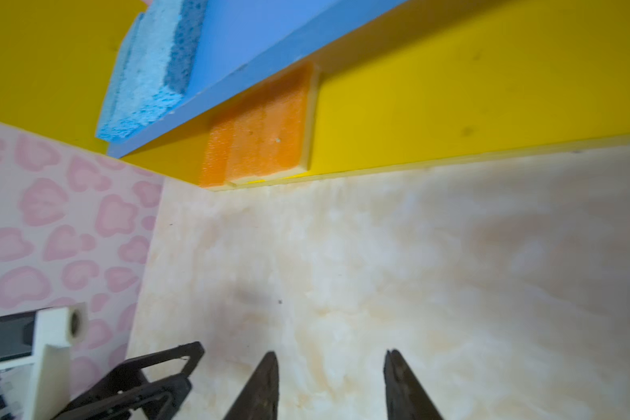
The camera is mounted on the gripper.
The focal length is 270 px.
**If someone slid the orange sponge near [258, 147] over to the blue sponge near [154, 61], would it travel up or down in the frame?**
up

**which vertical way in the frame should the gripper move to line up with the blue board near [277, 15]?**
up

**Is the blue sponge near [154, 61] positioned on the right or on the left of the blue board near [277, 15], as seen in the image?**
left

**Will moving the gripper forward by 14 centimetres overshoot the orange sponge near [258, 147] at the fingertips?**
No.

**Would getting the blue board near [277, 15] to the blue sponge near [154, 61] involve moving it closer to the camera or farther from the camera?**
farther

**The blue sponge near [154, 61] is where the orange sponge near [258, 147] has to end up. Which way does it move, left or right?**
left

